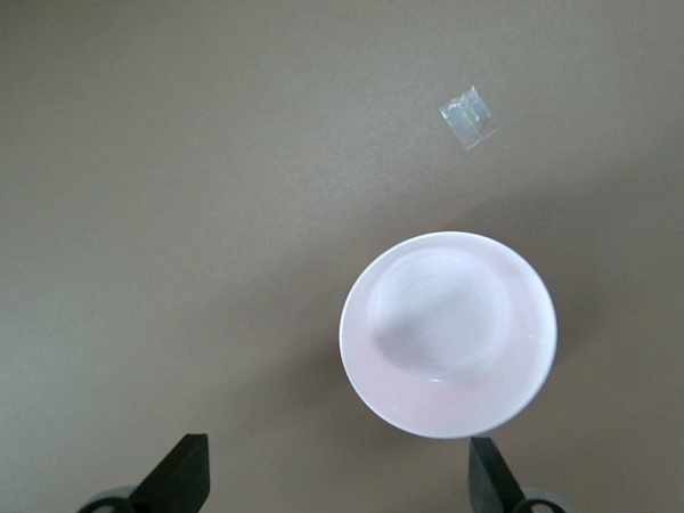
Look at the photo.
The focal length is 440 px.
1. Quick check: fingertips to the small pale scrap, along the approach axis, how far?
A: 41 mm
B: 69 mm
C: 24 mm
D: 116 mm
D
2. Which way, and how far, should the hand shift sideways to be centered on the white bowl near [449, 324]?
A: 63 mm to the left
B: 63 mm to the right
B
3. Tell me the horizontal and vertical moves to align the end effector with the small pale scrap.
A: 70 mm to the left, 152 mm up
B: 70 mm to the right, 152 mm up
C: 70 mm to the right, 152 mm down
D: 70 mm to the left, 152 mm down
B
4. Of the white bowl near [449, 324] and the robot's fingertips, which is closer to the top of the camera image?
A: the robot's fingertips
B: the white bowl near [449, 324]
B
